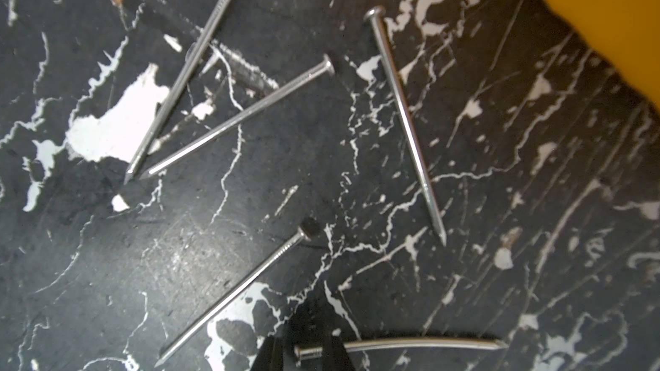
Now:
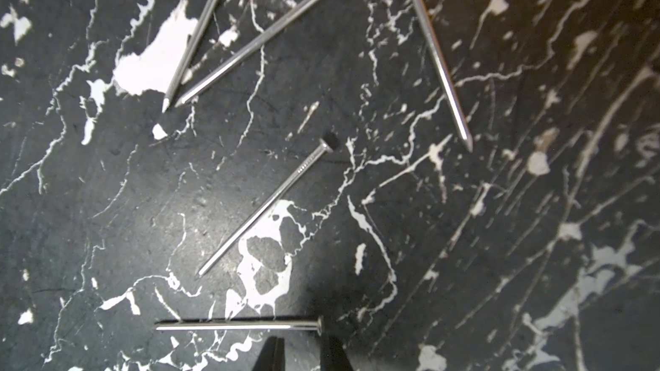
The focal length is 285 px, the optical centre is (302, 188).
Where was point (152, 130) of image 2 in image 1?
[111, 201]
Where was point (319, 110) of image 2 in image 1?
[297, 194]
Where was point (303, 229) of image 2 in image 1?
[277, 312]
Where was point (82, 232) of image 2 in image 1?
[21, 308]
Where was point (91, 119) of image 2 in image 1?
[37, 183]
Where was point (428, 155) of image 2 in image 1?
[404, 246]
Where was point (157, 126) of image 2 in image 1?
[117, 197]
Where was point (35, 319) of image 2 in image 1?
out of view
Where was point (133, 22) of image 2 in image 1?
[92, 82]
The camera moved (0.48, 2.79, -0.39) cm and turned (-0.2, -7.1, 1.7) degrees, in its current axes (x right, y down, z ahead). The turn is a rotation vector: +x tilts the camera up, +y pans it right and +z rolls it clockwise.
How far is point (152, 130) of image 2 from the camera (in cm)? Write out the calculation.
Same point in image 1: (111, 201)
Lens distortion: small
Corrected for the turn = (111, 201) rotated by (0.2, 7.1, -1.7) degrees = (159, 204)
Disparity in y = 204 - 130 = 74 px
Pixels from centre = 204 - 188 = 16 px
Depth = (focal length × move down - pixels from centre × move ahead) / disparity = (285 × 2.79 - 16 × (-0.39)) / 74 = (795.15 - (-6.24)) / 74 = 801.39 / 74 = 10.8 cm
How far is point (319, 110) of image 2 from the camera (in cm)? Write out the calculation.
Same point in image 1: (297, 194)
Lens distortion: small
Corrected for the turn = (297, 194) rotated by (0.2, 7.1, -1.7) degrees = (333, 193)
Disparity in y = 193 - 110 = 83 px
Pixels from centre = 193 - 188 = 5 px
Depth = (focal length × move down - pixels from centre × move ahead) / disparity = (285 × 2.79 - 5 × (-0.39)) / 83 = (795.15 - (-1.95)) / 83 = 797.1 / 83 = 9.6 cm
